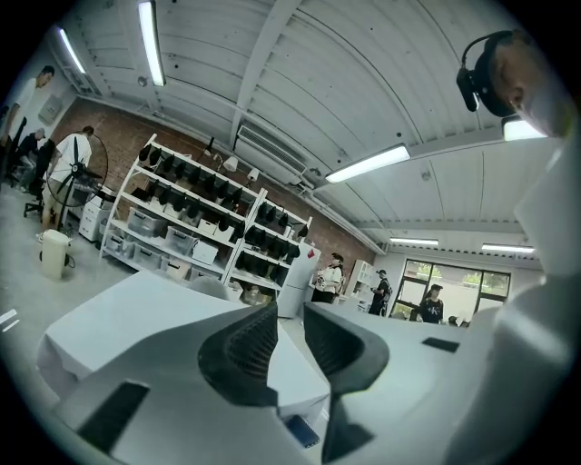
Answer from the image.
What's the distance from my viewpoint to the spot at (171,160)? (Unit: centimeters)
approximately 147 centimeters
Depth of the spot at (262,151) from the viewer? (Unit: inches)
approximately 85 inches
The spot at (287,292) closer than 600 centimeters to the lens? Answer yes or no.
yes
